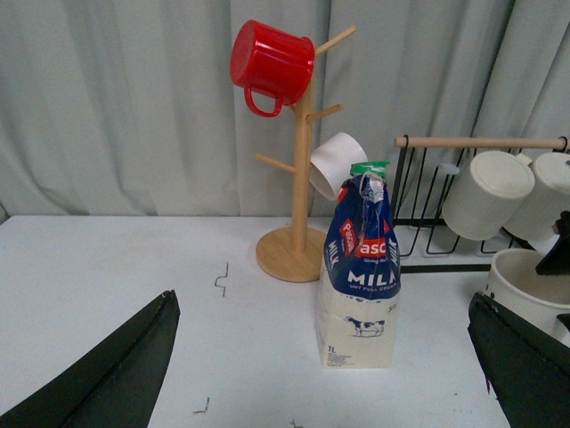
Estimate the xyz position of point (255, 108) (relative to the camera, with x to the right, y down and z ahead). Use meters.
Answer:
(-0.031, -0.118, 0.378)

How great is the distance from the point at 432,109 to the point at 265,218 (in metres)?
0.32

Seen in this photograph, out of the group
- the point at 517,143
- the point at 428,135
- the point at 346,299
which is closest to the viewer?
the point at 346,299

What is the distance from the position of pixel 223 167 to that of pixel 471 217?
0.36 meters

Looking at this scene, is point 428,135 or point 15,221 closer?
point 428,135

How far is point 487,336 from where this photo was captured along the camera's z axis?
0.09 metres

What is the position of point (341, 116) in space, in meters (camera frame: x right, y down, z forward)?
(0.081, -0.147, 0.508)

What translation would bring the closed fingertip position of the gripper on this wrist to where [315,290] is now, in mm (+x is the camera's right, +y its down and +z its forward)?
(32, 73, 374)

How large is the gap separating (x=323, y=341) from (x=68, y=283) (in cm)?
35.6

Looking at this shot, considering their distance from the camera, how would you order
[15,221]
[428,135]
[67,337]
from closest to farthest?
[67,337], [428,135], [15,221]

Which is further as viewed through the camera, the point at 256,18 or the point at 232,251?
the point at 232,251

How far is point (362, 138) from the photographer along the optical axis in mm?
534

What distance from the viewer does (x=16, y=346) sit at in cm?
39.2

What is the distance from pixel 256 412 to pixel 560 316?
307 millimetres

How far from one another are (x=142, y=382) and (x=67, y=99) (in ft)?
1.73

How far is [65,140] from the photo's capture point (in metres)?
0.52

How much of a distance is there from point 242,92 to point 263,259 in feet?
0.77

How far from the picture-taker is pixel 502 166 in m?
0.43

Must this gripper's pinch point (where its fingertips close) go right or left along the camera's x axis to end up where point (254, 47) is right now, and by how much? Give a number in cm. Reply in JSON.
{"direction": "left", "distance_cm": 3.8}

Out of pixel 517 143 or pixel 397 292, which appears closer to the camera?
pixel 397 292

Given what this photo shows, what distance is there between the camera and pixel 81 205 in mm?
614

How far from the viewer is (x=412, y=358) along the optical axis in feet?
1.26

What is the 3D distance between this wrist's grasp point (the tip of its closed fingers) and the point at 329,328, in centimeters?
25.7

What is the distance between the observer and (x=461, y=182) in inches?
17.49

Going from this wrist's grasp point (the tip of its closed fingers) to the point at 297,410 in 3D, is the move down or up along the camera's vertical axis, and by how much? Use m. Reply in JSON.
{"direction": "down", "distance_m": 0.160}

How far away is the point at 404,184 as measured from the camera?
55.5 cm

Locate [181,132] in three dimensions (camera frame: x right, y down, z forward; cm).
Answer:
(-15.2, -12.8, 52.1)
